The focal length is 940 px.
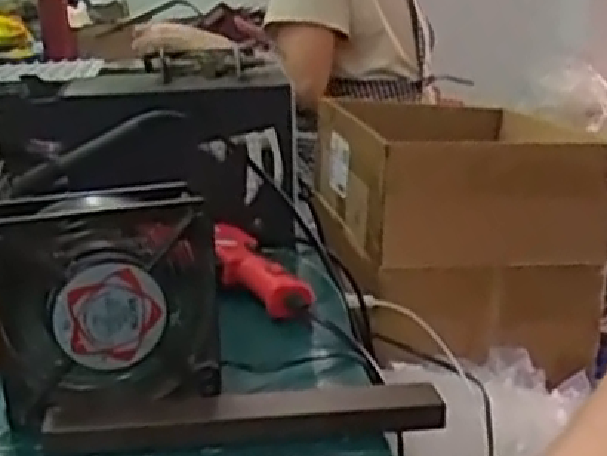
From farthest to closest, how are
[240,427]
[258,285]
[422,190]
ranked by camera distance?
[422,190], [258,285], [240,427]

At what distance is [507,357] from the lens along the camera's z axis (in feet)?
3.218

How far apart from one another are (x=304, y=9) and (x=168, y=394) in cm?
100.3

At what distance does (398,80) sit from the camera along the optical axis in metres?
1.519

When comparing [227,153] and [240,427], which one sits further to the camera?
[227,153]

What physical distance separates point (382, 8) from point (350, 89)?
157 mm

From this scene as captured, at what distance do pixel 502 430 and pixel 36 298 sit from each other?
48.6 centimetres

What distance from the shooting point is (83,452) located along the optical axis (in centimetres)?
47.7

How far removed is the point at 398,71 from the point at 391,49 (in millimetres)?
37

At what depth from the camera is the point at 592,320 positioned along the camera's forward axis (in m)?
1.092

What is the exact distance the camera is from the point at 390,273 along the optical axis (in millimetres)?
1007

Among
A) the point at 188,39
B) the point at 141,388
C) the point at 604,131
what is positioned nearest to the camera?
the point at 141,388

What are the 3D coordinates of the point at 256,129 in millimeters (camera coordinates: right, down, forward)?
(-37, -78, 746)

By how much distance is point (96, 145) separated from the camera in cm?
68.9

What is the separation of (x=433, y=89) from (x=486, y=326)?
0.620 m

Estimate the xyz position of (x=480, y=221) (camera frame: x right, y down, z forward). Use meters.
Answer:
(0.192, -0.007, 1.039)

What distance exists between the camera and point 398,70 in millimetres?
1523

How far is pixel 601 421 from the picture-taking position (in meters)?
0.339

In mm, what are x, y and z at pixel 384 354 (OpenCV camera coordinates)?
(75, 117, 876)

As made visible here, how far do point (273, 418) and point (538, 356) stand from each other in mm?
645

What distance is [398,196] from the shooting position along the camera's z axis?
99.0cm

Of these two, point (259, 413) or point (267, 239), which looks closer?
point (259, 413)

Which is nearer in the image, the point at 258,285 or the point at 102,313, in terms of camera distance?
the point at 102,313
